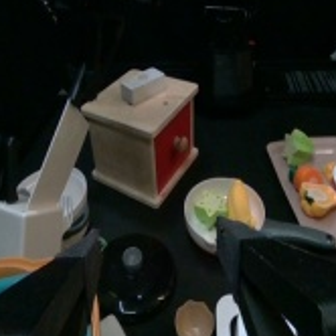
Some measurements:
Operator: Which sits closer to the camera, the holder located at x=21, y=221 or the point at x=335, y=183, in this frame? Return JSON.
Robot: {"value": "holder located at x=21, y=221"}
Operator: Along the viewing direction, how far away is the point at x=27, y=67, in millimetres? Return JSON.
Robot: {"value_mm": 640}
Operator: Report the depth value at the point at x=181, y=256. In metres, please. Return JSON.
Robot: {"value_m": 0.406}
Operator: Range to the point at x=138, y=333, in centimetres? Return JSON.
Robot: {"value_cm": 33.8}
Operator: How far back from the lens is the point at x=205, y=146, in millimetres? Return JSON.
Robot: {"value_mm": 564}
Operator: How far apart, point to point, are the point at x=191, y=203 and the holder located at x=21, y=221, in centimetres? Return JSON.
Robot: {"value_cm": 22.9}
